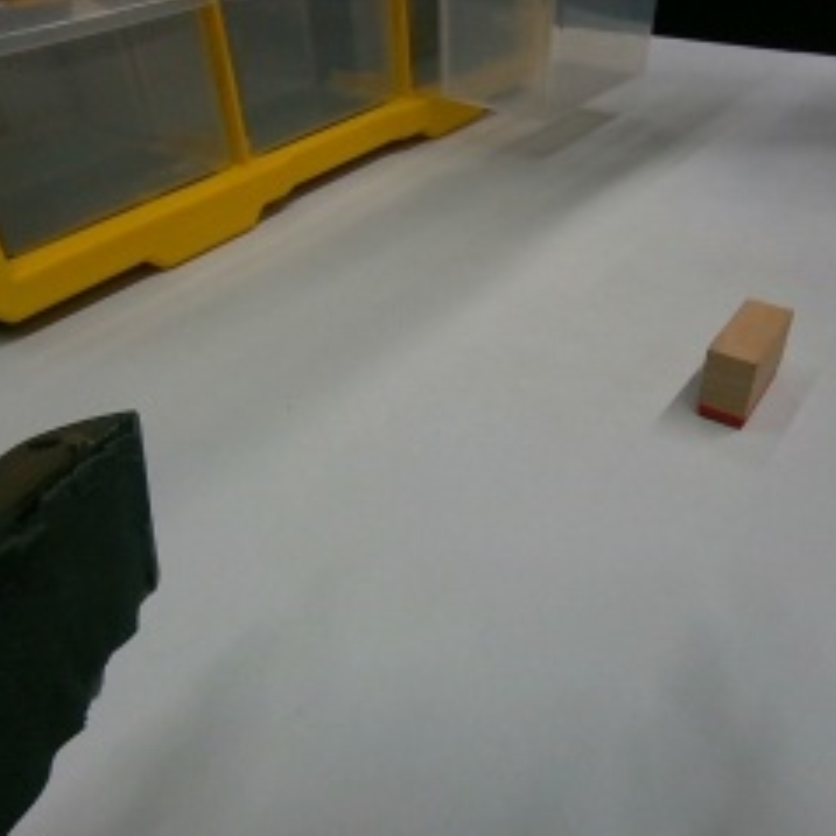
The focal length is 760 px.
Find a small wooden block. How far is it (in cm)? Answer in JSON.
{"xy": [746, 351], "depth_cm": 21.8}
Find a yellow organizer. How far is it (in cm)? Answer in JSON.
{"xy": [82, 131], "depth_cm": 28.5}
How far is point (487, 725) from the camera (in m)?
0.158
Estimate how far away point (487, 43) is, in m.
0.383
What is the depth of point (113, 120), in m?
0.293
